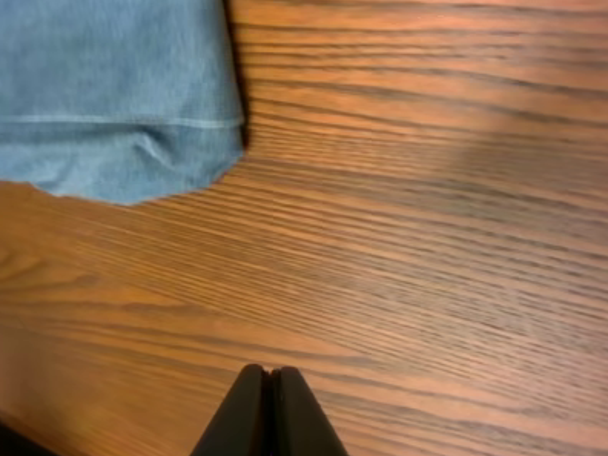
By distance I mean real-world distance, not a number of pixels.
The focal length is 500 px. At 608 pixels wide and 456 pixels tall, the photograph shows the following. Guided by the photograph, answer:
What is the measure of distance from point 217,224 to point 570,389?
0.545 feet

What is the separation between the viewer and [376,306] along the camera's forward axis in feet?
0.740

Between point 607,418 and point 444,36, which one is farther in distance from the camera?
point 607,418

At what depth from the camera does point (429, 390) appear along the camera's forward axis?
231mm

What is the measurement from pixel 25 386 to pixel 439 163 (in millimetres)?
390

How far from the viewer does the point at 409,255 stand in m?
0.209

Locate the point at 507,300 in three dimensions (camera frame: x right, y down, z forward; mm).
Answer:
(78, 28, 199)

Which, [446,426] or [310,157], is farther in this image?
[446,426]

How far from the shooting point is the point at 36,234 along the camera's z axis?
31.8 cm

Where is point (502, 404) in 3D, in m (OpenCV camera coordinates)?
(0.083, 0.074, 0.218)

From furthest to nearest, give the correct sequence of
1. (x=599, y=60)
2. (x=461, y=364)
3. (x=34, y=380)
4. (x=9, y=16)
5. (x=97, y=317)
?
(x=34, y=380)
(x=97, y=317)
(x=9, y=16)
(x=461, y=364)
(x=599, y=60)

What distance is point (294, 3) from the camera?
188 mm

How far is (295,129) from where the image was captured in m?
0.209

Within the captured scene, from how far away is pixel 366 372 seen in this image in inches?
9.55

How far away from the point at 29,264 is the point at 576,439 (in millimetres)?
330

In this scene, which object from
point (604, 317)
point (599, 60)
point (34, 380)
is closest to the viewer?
point (599, 60)

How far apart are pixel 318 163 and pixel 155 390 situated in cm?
20.4

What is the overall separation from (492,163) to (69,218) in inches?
9.45

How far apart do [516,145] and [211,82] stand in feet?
0.397

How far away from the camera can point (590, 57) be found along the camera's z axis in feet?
0.516

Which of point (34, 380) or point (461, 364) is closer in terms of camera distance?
point (461, 364)

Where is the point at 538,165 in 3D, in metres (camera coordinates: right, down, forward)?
(0.080, -0.022, 0.175)

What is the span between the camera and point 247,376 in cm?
8.6
